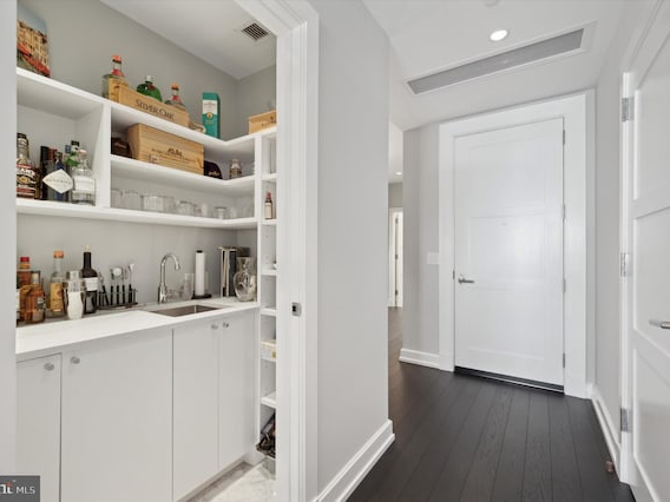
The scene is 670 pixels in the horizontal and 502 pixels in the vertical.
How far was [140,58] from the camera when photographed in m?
1.98

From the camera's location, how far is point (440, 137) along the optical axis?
3101mm

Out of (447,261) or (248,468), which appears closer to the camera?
(248,468)

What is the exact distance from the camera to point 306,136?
1.29 meters

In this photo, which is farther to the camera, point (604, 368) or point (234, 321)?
point (604, 368)

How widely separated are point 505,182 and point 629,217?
136cm

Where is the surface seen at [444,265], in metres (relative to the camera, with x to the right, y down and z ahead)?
(1.09, 0.15, 3.09)

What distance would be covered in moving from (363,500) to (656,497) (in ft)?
3.83

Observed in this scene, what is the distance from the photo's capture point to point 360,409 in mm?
1675

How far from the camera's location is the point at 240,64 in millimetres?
2404

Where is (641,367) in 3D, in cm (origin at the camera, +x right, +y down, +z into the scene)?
(137, 52, 138)

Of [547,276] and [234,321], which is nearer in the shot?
[234,321]

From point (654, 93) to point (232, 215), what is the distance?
2.27 metres

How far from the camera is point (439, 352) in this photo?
3098 millimetres

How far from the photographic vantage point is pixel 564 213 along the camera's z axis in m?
2.58

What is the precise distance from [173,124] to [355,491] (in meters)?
2.22

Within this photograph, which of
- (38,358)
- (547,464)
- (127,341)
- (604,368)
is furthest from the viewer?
(604,368)

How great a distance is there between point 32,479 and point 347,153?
5.10 feet

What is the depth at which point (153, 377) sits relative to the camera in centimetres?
139

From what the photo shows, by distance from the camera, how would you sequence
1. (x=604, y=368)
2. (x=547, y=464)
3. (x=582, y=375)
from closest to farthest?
1. (x=547, y=464)
2. (x=604, y=368)
3. (x=582, y=375)

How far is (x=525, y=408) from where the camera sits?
2.33 m

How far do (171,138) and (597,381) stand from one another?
3.46 m

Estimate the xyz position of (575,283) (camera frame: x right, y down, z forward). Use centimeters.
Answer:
(197, 26, 254)
